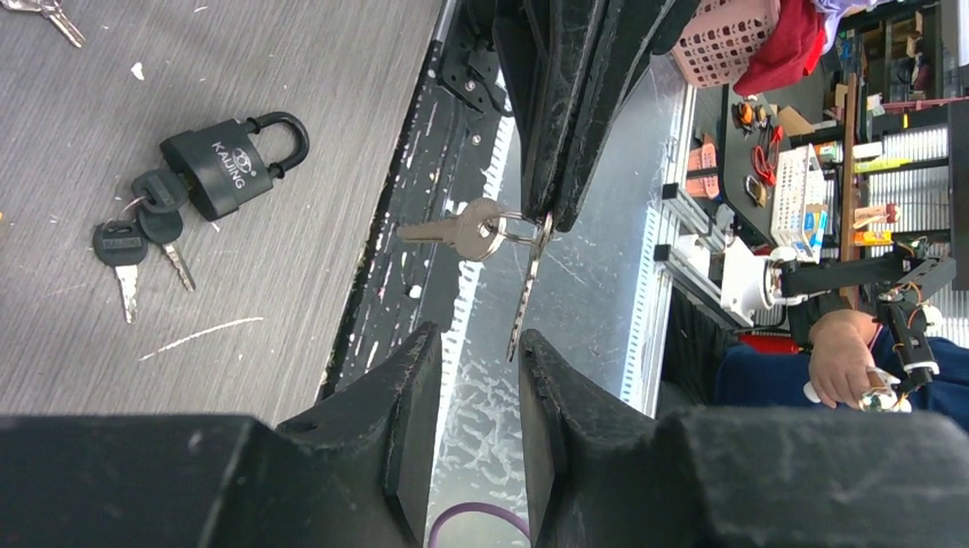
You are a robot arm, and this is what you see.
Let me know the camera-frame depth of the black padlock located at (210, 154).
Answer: 12.4 inches
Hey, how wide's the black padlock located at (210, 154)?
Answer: 2.0 inches
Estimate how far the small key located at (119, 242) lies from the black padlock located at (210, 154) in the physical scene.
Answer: 3.0 inches
